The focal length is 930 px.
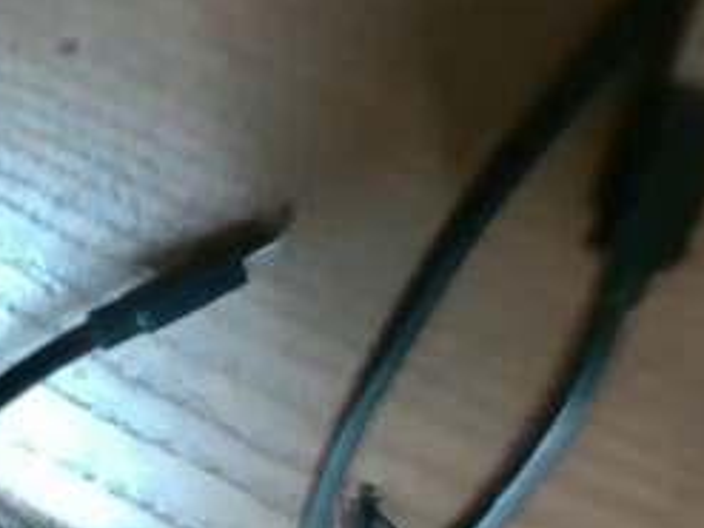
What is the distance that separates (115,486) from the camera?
0.157 m

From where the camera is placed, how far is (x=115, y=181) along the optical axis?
5.67 inches

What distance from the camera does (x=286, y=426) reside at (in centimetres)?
15.7

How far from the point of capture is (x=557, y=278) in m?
0.155

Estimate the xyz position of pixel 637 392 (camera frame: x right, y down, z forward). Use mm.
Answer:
(45, 21, 161)

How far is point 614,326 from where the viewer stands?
158mm

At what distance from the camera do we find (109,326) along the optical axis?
149 mm

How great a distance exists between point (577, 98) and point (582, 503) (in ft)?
0.222

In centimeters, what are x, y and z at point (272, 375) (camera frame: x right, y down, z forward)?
(-1.4, 1.9, 15.5)

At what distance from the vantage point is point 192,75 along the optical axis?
142 millimetres

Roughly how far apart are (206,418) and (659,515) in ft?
0.256

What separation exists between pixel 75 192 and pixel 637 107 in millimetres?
87

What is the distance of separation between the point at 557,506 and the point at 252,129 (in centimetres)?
8.2

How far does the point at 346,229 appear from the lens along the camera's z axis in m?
0.150

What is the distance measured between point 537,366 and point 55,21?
3.73 inches

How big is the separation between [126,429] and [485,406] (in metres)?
0.060

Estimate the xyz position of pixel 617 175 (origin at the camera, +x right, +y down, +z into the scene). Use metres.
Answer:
(0.039, -0.013, 0.152)

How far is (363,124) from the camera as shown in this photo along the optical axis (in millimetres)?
146
